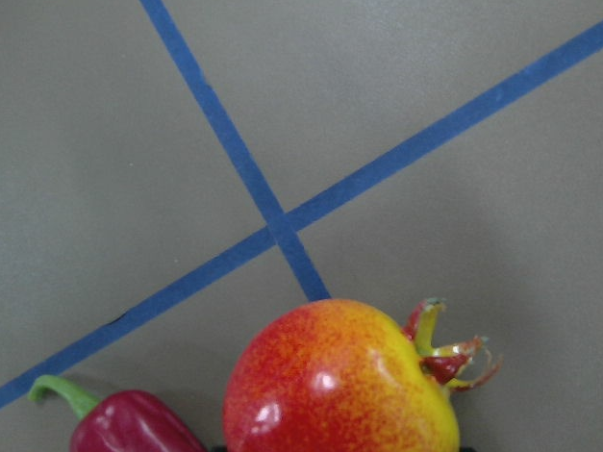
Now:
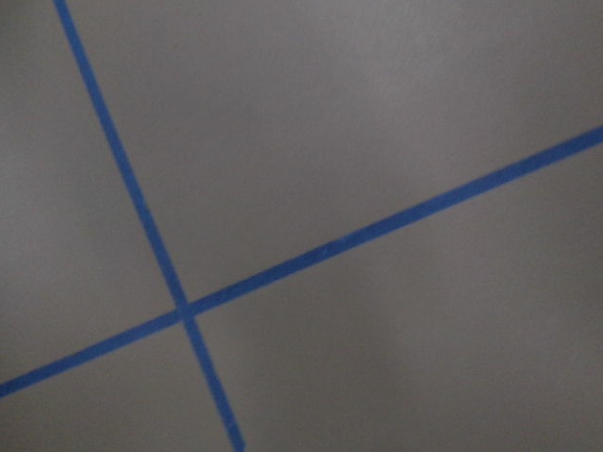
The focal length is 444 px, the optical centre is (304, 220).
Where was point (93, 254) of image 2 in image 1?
[134, 164]
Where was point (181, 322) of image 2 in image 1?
[278, 242]
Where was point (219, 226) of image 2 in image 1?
[322, 89]
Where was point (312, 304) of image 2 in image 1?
[488, 180]
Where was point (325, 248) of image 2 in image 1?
[498, 91]
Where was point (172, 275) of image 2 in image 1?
[257, 174]
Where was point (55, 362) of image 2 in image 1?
[91, 330]
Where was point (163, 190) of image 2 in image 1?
[228, 55]
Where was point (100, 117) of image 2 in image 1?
out of view
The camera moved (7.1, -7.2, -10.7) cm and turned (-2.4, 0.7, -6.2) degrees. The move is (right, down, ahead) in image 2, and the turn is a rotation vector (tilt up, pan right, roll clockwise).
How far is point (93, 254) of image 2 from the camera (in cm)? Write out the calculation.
Same point in image 1: (134, 164)
Lens distortion: small
With the camera's turn undone = (134, 164) rotated by (2.4, -0.7, 6.2) degrees = (135, 126)
Disparity in y = 126 − 254 = -128 px
Pixels from centre = 126 − 220 = -94 px
Depth = (focal length × move down − pixels from centre × move ahead) / disparity = (444 × (-7.2) − (-94) × (-10.7)) / (-128) = (-3196.8 − 1005.8) / (-128) = -4202.6 / (-128) = 32.8 cm
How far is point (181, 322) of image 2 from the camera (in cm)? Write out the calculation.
Same point in image 1: (278, 242)
Lens distortion: small
With the camera's turn undone = (278, 242) rotated by (2.4, -0.7, 6.2) degrees = (271, 220)
Disparity in y = 220 − 322 = -102 px
Pixels from centre = 220 − 220 = 0 px
Depth = (focal length × move down − pixels from centre × move ahead) / disparity = (444 × (-7.2) − 0 × (-10.7)) / (-102) = (-3196.8 − 0) / (-102) = -3196.8 / (-102) = 31.3 cm
